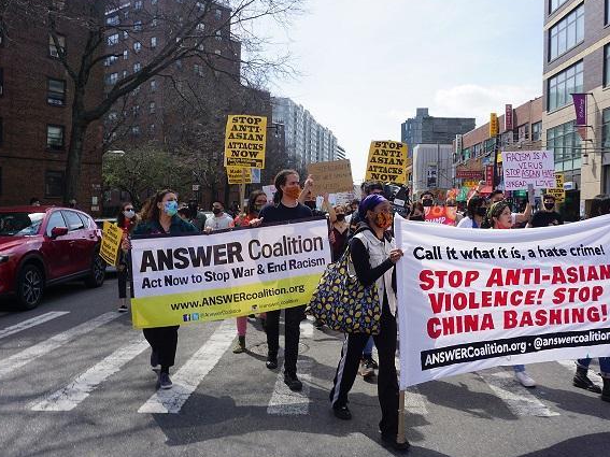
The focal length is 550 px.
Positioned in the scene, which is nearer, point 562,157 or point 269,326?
point 269,326

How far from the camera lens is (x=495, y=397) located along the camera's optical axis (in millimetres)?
4809

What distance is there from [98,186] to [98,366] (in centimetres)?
3136

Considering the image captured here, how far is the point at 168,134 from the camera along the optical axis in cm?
5254

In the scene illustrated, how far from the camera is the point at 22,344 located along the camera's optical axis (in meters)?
6.72

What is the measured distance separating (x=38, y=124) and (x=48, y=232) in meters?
26.5

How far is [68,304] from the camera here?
31.7 ft

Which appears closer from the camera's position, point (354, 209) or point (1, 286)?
point (1, 286)

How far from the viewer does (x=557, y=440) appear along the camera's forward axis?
386 cm

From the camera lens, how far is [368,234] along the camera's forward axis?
3969 mm

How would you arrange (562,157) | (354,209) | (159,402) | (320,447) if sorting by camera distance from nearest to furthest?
1. (320,447)
2. (159,402)
3. (354,209)
4. (562,157)

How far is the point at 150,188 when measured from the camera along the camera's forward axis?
4381 centimetres

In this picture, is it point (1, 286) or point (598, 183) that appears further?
point (598, 183)

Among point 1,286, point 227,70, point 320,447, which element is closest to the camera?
point 320,447

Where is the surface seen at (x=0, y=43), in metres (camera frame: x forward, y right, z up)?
(30.87, -16.81, 10.24)

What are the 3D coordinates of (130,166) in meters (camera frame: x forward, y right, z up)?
(39.16, -12.27, 4.41)

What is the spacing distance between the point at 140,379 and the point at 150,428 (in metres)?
1.29

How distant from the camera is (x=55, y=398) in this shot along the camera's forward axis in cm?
476

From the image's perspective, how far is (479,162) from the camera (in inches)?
2329

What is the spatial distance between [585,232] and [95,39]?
23271mm

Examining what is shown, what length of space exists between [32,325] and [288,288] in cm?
452

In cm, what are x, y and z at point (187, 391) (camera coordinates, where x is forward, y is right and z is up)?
(494, -104, -145)

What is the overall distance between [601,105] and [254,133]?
75.3 ft
